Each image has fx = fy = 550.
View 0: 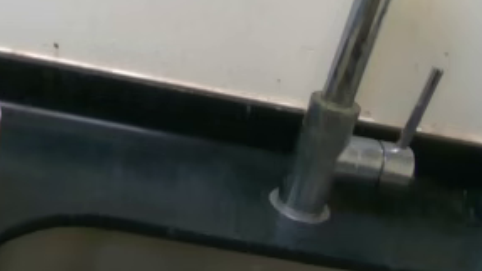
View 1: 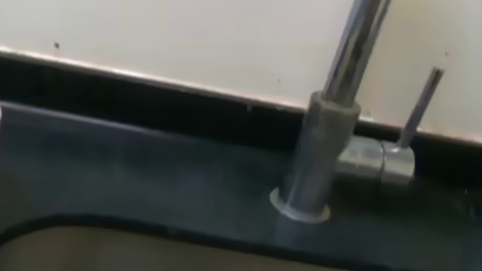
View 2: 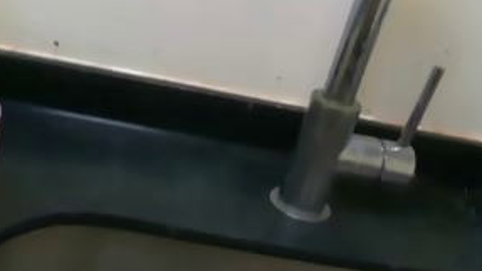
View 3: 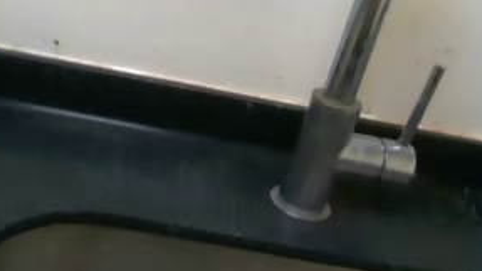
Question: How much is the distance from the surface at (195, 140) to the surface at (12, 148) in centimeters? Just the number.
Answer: 16.5

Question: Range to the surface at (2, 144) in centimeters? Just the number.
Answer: 41.8

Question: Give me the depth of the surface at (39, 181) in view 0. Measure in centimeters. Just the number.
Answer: 39.2

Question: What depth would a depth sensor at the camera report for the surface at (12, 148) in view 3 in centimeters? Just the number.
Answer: 41.7

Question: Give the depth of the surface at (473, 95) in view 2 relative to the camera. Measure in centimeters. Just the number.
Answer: 55.2

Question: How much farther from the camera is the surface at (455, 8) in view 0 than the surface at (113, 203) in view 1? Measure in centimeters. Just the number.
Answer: 11.8

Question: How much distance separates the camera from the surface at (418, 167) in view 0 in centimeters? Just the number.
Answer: 56.0

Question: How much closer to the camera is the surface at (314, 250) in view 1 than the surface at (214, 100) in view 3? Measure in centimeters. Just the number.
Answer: 9.3

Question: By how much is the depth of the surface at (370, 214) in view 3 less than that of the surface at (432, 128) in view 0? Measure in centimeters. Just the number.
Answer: 8.8

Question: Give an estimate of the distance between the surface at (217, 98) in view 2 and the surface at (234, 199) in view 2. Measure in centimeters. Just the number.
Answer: 10.8

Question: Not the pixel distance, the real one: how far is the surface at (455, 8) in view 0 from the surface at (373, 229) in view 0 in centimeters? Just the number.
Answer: 21.0

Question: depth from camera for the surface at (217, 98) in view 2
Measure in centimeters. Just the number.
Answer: 50.5

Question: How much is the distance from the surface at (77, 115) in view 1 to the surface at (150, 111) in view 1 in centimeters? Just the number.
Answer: 6.7

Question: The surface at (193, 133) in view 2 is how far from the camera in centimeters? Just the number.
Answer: 51.5

